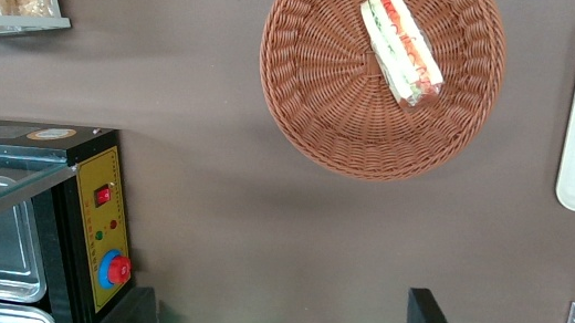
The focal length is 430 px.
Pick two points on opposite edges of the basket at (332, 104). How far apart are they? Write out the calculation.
True size ≈ 29.0 cm
Opposite edges: (260, 56), (503, 56)
Size in the image = 503 − 260 = 243 px
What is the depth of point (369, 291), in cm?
67.6
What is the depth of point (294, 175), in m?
0.634
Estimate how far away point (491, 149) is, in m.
0.584
